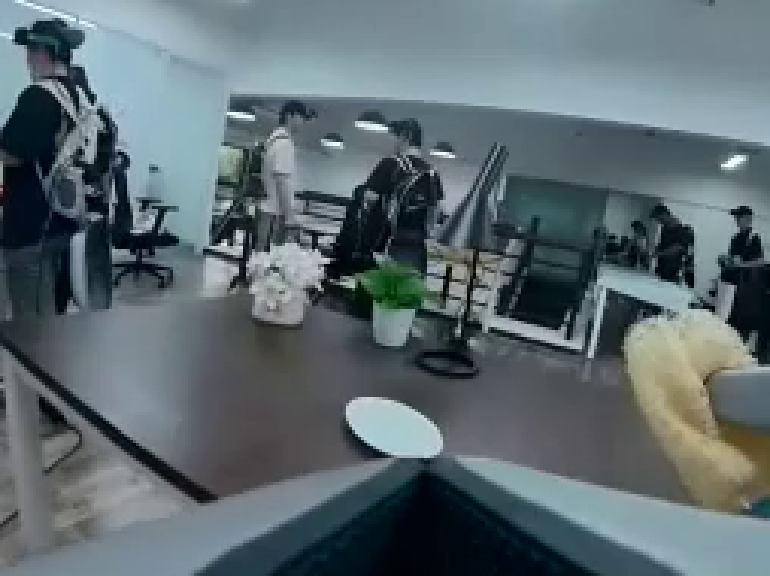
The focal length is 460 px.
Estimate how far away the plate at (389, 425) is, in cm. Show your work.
Physical size: about 13.1 cm
Edges: (347, 428), (438, 428)
Size in pixels = 438 - 347 = 91 px
Depth = focal length * physical size / size in pixels = 460 * 13.1 / 91 = 66.2 cm
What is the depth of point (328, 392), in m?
0.738
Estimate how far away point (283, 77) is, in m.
4.962
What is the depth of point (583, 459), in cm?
63.6
